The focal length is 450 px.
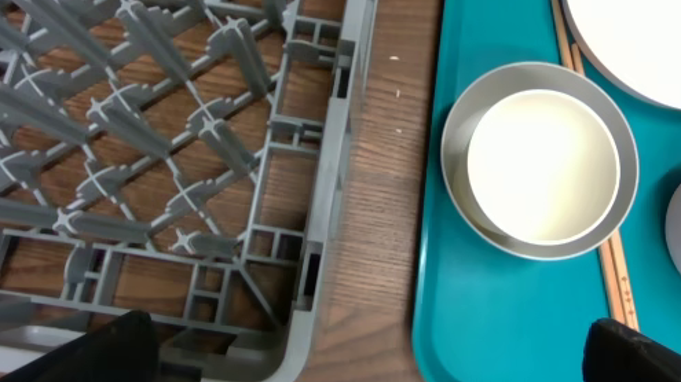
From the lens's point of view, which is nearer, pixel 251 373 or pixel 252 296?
pixel 251 373

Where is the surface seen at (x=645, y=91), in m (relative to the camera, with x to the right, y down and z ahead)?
(0.216, -0.071, 0.297)

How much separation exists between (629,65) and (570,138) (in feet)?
0.477

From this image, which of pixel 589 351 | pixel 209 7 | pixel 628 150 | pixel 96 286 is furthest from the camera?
pixel 209 7

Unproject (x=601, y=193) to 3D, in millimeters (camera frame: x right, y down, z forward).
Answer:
(128, 1, 210)

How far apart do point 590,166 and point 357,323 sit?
16.7 centimetres

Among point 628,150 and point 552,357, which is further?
point 552,357

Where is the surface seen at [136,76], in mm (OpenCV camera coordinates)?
(-137, -78, 308)

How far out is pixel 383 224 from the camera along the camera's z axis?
299 mm

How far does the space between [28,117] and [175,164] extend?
80 mm

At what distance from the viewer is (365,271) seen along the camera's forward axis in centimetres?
29.4

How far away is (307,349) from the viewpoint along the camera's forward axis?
18.6cm

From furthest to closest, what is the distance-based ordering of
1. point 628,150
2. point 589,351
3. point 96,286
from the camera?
point 96,286 → point 628,150 → point 589,351

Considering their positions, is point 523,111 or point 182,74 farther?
point 182,74

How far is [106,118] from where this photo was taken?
0.213 m

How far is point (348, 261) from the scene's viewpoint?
0.295 meters

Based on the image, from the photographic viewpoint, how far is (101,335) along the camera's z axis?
0.082m

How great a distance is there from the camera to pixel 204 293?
0.273 m

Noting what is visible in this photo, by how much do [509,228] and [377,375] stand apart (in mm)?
136

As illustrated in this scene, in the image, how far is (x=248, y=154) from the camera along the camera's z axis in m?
0.264

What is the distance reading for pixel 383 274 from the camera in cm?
29.3

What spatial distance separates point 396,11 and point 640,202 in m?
0.221

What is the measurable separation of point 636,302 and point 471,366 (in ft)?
0.399
